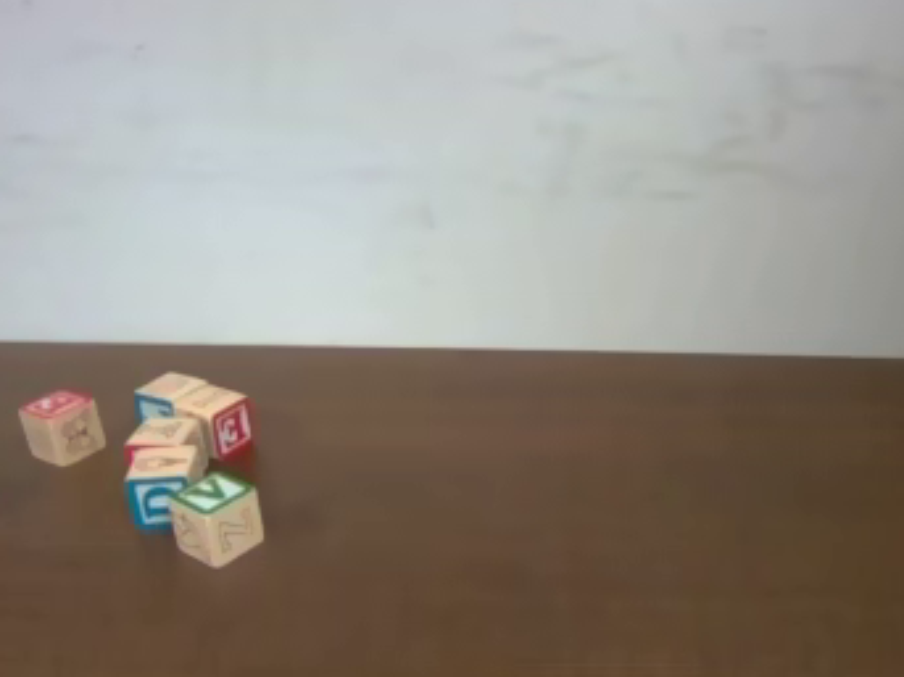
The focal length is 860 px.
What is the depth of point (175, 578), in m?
0.40
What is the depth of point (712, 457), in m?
0.50
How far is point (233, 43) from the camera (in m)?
0.54
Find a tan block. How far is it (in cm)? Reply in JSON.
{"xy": [59, 420], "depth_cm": 47.8}
